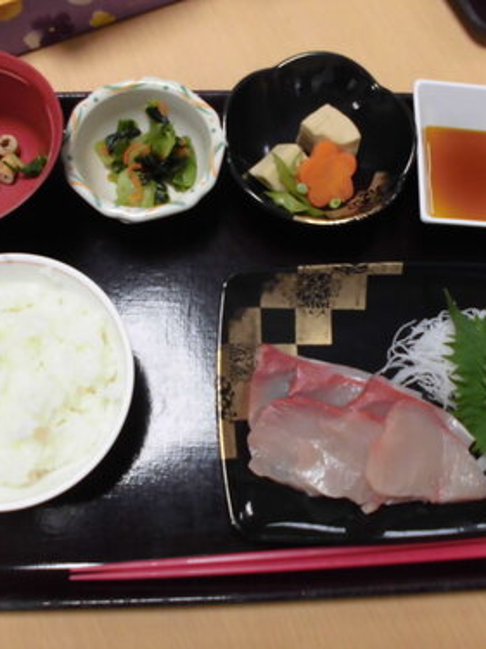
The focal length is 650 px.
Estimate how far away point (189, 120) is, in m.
0.372
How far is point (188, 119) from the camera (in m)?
0.372
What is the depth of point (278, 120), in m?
0.370
